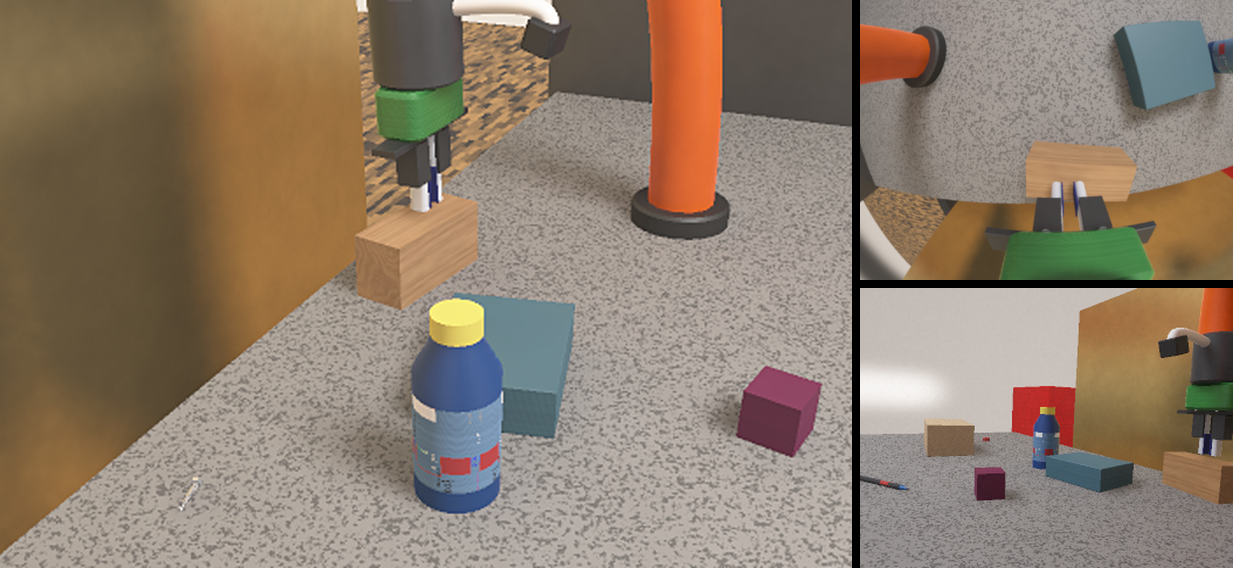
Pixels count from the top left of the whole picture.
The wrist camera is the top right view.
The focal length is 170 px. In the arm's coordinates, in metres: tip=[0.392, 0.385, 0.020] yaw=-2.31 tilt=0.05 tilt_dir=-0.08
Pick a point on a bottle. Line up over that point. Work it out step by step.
Bottle: at (1228, 58)
Spot straight below the gripper: (1067, 183)
Offset right in the image ≈ 0.215 m
Offset up in the image ≈ 0.150 m
Image right, in the arm's axes = (cos(yaw), sin(yaw)) = (cos(-2.31), sin(-2.31)) = (-0.674, -0.739)
Image up, in the arm's axes = (-sin(yaw), cos(yaw)) = (0.739, -0.674)
Move = offset right × image right + offset up × image up = 0.215 × (-0.674, -0.739) + 0.150 × (0.739, -0.674) = (-0.034, -0.260) m
Target = tip + move = (0.392, 0.385) + (-0.034, -0.260) = (0.358, 0.125) m
Distance to move = √((-0.034)² + (-0.260)²) = 0.262 m
Lined up before moving (within 0.02 m)? 0.262 ≥ 0.02, so no
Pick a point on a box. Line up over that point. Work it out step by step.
Box: at (1165, 61)
Spot straight below the gripper: (1067, 183)
Offset right in the image ≈ 0.104 m
Offset up in the image ≈ 0.125 m
Image right, in the arm's axes = (cos(yaw), sin(yaw)) = (cos(-2.31), sin(-2.31)) = (-0.674, -0.739)
Image up, in the arm's axes = (-sin(yaw), cos(yaw)) = (0.739, -0.674)
Move = offset right × image right + offset up × image up = 0.104 × (-0.674, -0.739) + 0.125 × (0.739, -0.674) = (0.022, -0.161) m
Target = tip + move = (0.392, 0.385) + (0.022, -0.161) = (0.414, 0.224) m
Distance to move = √(0.022² + (-0.161)²) = 0.162 m
Lined up before moving (within 0.02 m)? 0.162 ≥ 0.02, so no
